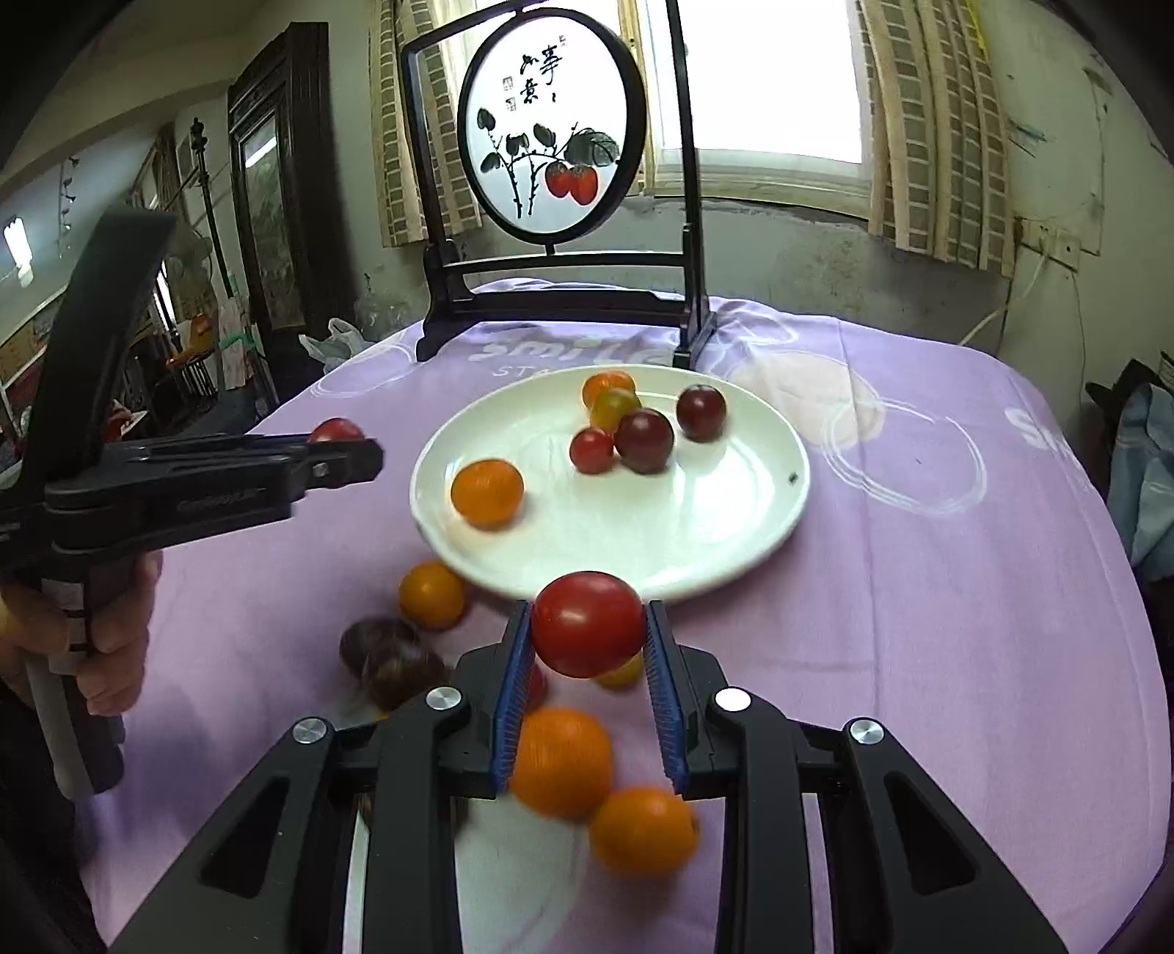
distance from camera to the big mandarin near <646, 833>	119 millimeters
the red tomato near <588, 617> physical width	28 millimeters
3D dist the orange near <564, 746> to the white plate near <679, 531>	150 millimeters
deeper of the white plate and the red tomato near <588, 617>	the white plate
